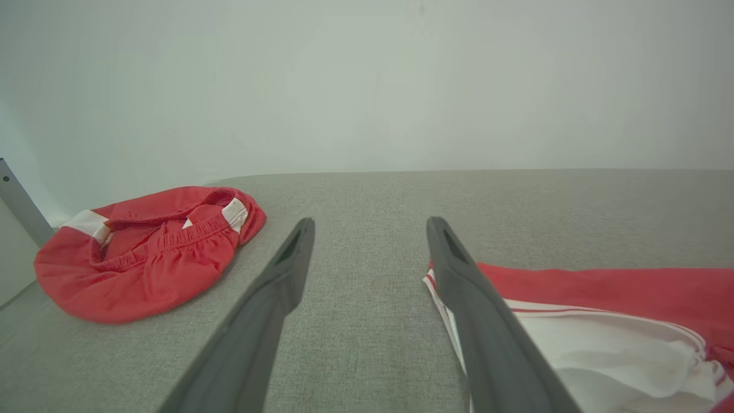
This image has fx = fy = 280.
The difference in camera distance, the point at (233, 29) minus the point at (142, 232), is 225 mm.
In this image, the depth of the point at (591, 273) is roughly 223 mm.
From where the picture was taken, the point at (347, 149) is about 642 mm away.
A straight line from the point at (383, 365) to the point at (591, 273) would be 187 mm long.
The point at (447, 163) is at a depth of 647 mm.
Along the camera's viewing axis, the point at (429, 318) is 212 mm out.
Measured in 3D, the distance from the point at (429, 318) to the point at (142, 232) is 332 mm.
